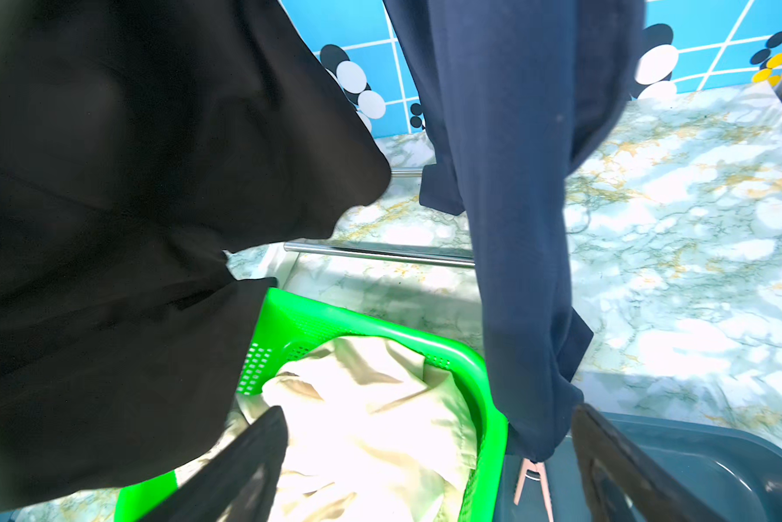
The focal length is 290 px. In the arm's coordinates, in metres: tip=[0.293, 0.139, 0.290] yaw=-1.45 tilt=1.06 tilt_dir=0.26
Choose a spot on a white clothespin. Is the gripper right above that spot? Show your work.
White clothespin: at (541, 472)
Going straight down, the gripper lands at: (477, 448)
Offset right in the image ≈ 0.057 m
Offset up in the image ≈ -0.017 m
Image right, in the arm's axes = (cos(yaw), sin(yaw)) = (cos(-1.45), sin(-1.45)) = (0.121, -0.993)
Image up, in the arm's axes = (-sin(yaw), cos(yaw)) = (0.993, 0.121)
Move = offset right * image right + offset up * image up = 0.057 * (0.121, -0.993) + (-0.017) * (0.993, 0.121) = (-0.010, -0.059) m
New position = tip + move = (0.293, 0.139) + (-0.010, -0.059) = (0.283, 0.080) m
Distance to move = sqrt((-0.010)^2 + (-0.059)^2) = 0.060 m
Lined up (within 0.02 m)? 0.060 >= 0.02, so no
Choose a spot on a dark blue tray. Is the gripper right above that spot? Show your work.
Dark blue tray: at (733, 468)
Going straight down, the gripper lands at: (477, 448)
Offset right in the image ≈ 0.220 m
Offset up in the image ≈ -0.014 m
Image right, in the arm's axes = (cos(yaw), sin(yaw)) = (cos(-1.45), sin(-1.45)) = (0.121, -0.993)
Image up, in the arm's axes = (-sin(yaw), cos(yaw)) = (0.993, 0.121)
Move = offset right * image right + offset up * image up = 0.220 * (0.121, -0.993) + (-0.014) * (0.993, 0.121) = (0.013, -0.220) m
New position = tip + move = (0.293, 0.139) + (0.013, -0.220) = (0.306, -0.081) m
Distance to move = sqrt(0.013^2 + (-0.220)^2) = 0.220 m
Lined up (within 0.02 m)? 0.220 >= 0.02, so no
